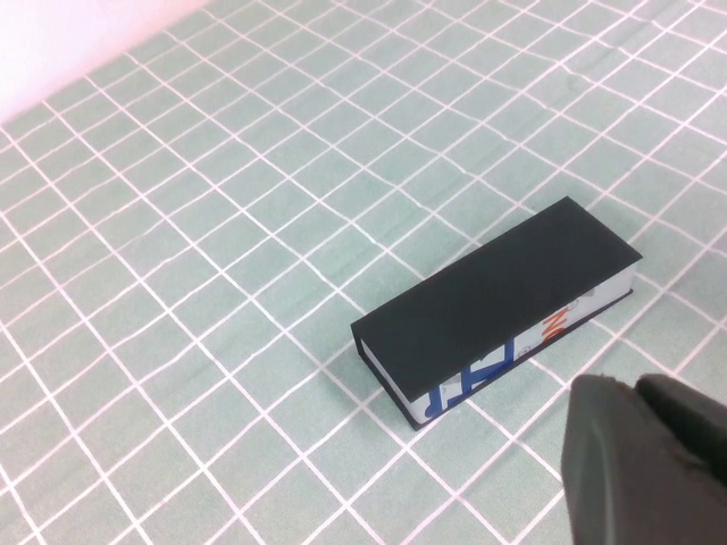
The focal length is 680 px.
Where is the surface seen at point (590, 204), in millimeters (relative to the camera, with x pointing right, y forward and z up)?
(159, 477, 55)

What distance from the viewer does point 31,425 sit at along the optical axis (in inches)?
17.75

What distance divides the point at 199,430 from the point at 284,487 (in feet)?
0.228

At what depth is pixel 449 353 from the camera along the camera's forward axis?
0.374m

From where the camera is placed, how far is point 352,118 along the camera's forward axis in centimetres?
58.1

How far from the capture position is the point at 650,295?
42.5 cm

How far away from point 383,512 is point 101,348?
0.233m

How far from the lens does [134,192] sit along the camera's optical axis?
0.574 m

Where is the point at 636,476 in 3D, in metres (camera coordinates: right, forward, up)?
(0.032, 0.080, -0.022)

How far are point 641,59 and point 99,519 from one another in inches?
20.38

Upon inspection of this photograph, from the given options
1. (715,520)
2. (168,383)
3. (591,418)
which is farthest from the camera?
(168,383)

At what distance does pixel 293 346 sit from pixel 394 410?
0.084 meters

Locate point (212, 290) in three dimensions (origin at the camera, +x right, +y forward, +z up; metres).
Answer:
(-0.105, 0.494, -0.005)

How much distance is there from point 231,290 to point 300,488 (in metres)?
0.161

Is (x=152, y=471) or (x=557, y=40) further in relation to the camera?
(x=557, y=40)

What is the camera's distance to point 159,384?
0.452 meters

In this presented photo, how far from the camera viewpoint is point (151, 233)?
540 mm

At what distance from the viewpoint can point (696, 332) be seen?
404 millimetres

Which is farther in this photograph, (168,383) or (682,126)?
(682,126)

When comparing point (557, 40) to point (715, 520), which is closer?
point (715, 520)

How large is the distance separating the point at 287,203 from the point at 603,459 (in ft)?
1.519

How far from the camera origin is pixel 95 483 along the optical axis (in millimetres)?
417

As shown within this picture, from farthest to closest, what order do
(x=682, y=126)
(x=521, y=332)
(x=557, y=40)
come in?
1. (x=557, y=40)
2. (x=682, y=126)
3. (x=521, y=332)
